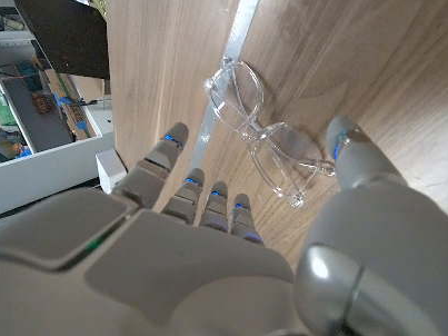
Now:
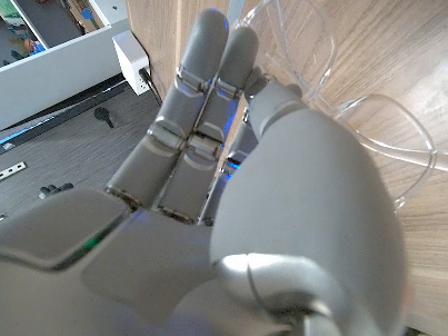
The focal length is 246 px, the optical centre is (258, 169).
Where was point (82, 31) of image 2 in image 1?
[73, 139]
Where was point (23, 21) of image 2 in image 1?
[18, 129]
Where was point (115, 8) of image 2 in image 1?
[109, 121]
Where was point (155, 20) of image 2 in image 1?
[135, 145]
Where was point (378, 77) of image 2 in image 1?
[307, 218]
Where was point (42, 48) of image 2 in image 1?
[29, 152]
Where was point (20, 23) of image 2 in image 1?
[14, 130]
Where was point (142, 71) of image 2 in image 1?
[119, 183]
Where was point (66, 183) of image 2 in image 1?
hidden
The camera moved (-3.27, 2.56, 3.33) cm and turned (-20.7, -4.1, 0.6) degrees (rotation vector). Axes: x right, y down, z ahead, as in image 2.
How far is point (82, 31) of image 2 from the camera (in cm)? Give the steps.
Match in image 1: (73, 139)
Lens distortion: small, but non-square pixels can throw off triangulation
Depth ≈ 163.0 cm
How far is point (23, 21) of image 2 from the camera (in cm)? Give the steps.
Match in image 1: (18, 129)
Lens distortion: small, but non-square pixels can throw off triangulation
Depth ≈ 141.0 cm
